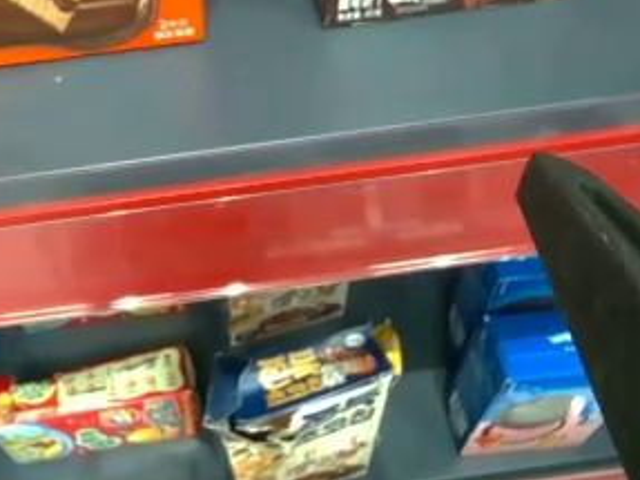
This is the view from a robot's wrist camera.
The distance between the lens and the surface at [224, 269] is 23.3 centimetres.
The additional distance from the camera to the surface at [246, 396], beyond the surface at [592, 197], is 31.9 centimetres.
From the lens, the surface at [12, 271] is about 21.3 centimetres away.
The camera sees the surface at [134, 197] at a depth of 21.4 centimetres.
